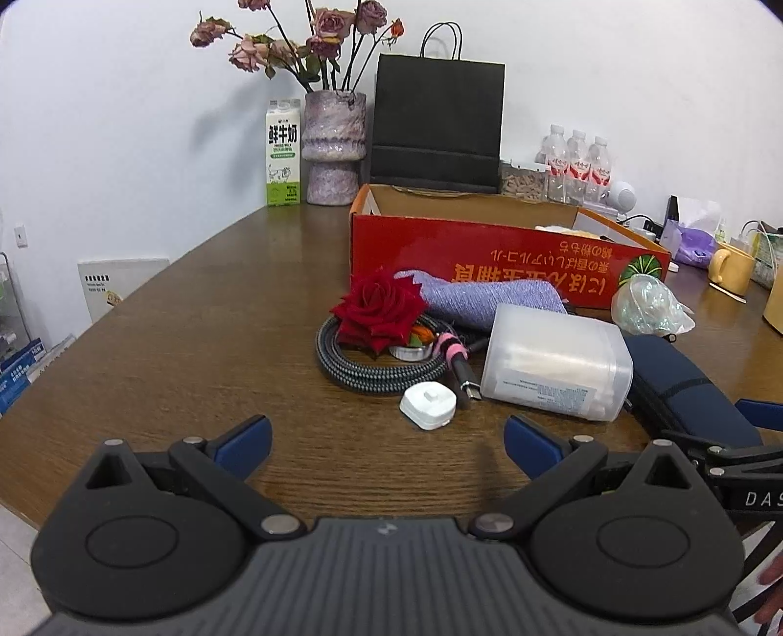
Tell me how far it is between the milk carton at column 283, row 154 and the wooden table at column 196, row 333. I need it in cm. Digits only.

56.0

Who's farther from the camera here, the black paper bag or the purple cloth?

black paper bag

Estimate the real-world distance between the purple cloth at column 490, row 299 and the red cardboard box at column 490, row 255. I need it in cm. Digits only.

7.6

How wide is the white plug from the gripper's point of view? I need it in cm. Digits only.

2.9

